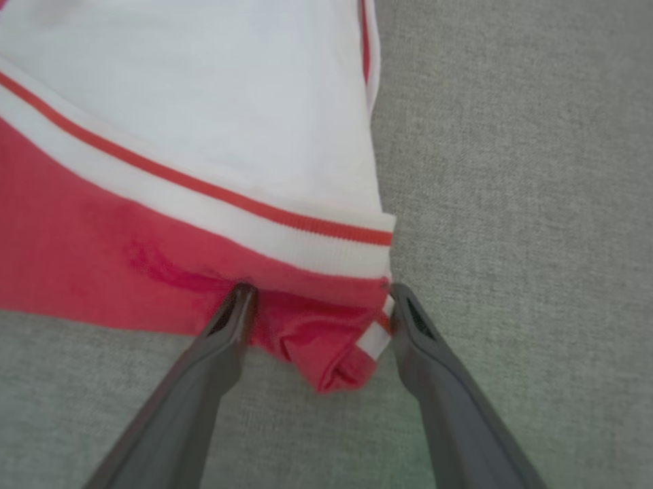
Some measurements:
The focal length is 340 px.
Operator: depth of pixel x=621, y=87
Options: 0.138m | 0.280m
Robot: 0.138m
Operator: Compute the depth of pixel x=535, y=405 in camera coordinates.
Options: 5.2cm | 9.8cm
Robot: 9.8cm
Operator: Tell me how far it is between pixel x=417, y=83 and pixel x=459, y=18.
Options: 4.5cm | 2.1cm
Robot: 4.5cm
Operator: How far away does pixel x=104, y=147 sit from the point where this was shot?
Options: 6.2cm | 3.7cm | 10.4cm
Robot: 10.4cm
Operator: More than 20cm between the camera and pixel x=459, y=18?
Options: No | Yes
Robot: No
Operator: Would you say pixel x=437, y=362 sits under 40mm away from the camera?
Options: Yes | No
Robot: No
